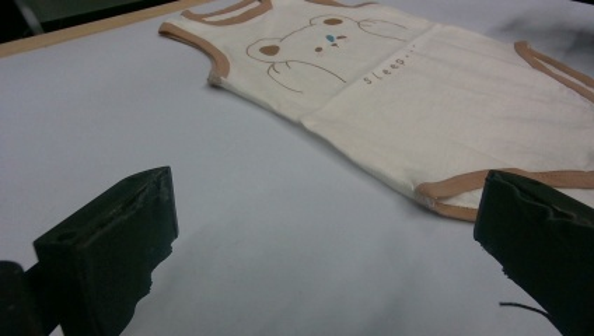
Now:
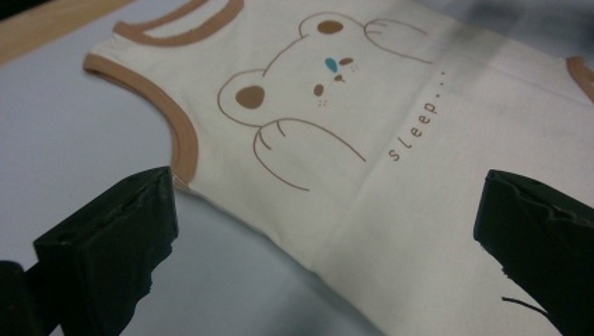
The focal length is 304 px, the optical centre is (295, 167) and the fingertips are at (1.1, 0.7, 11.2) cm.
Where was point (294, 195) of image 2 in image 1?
[291, 93]
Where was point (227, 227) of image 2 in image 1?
[243, 103]
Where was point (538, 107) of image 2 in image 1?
[486, 65]
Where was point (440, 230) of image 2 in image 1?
[394, 116]
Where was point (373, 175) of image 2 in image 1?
[349, 88]
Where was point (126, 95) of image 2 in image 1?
[185, 44]
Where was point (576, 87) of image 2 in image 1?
[519, 58]
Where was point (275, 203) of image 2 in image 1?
[277, 95]
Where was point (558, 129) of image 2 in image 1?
[499, 76]
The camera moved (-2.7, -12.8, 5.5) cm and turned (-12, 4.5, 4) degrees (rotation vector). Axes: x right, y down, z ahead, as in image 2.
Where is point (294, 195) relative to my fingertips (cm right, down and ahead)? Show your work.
In image 1: (291, 93)
Lens distortion: small
With the camera's turn undone = (291, 93) rotated by (12, -4.5, -4) degrees = (258, 22)
Disparity in y = 22 − 195 = -173 px
Pixels from centre = 22 − 167 = -145 px
Depth = (focal length × move down − pixels from centre × move ahead) / disparity = (304 × (-12.8) − (-145) × 5.5) / (-173) = (-3891.2 − (-797.5)) / (-173) = -3093.7 / (-173) = 17.9 cm
Right of the camera = (x − centre x) × depth / focal length = (294 − 295) × 17.9 / 304 = -0.1 cm
Down from the camera = (y − centre y) × depth / focal length = (195 − 167) × 17.9 / 304 = 1.6 cm
From the fingertips = (right, down, depth) − fingertips = (-0.1, 1.6, 17.9) − (1.1, 0.7, 11.2) = (-1.2, 0.9, 6.7) cm
Would closing now pinch that exact spot? no
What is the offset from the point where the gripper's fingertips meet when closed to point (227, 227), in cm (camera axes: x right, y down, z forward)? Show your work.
In image 1: (243, 103)
Lens distortion: small
With the camera's turn undone = (243, 103) rotated by (12, -4.5, -4) degrees = (206, 36)
Disparity in y = 36 − 227 = -191 px
Pixels from centre = 36 − 167 = -131 px
Depth = (focal length × move down − pixels from centre × move ahead) / disparity = (304 × (-12.8) − (-131) × 5.5) / (-191) = (-3891.2 − (-720.5)) / (-191) = -3170.7 / (-191) = 16.6 cm
Right of the camera = (x − centre x) × depth / focal length = (227 − 295) × 16.6 / 304 = -3.7 cm
Down from the camera = (y − centre y) × depth / focal length = (227 − 167) × 16.6 / 304 = 3.3 cm
From the fingertips = (right, down, depth) − fingertips = (-3.7, 3.3, 16.6) − (1.1, 0.7, 11.2) = (-4.8, 2.6, 5.4) cm
Would closing now pinch that exact spot? no
